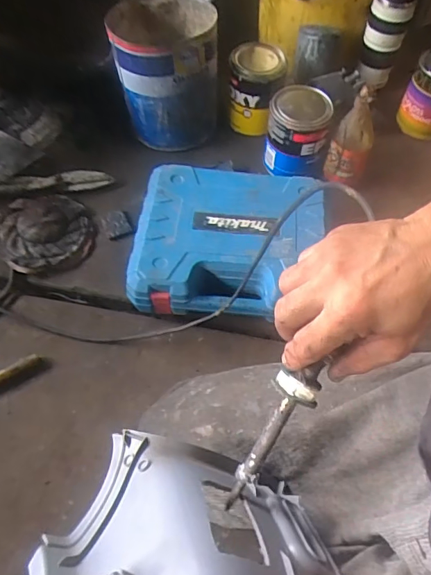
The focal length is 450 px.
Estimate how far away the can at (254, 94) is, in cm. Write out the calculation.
Edges: (259, 42), (257, 137)
True span: about 17.8 cm
Span in pixels = sqrt((259 - 257)^2 + (137 - 42)^2) = 95 px
Distance = focal length * true span / span in pixels = 450 * 17.8 / 95 = 84.3 cm
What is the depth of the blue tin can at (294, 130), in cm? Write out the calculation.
Edges: (299, 84), (299, 176)
True span: about 16.0 cm
Span in pixels = 176 - 84 = 92 px
Distance = focal length * true span / span in pixels = 450 * 16.0 / 92 = 78.3 cm
